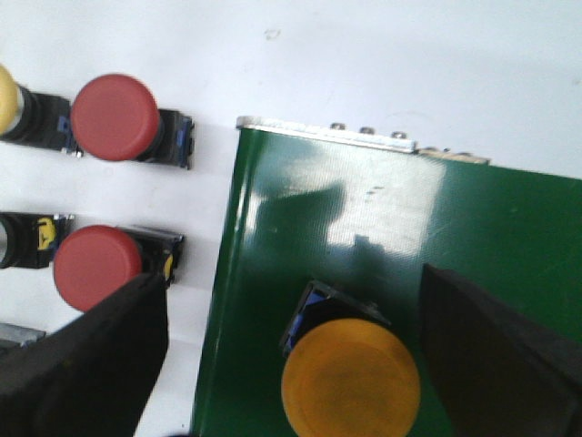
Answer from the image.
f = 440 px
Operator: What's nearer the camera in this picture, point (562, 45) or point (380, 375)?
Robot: Point (380, 375).
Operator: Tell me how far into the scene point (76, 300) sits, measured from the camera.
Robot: 7.7 inches.
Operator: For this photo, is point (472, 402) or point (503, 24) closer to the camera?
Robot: Point (472, 402).
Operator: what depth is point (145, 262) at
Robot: 8.6 inches.
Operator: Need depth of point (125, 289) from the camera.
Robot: 3.9 inches.
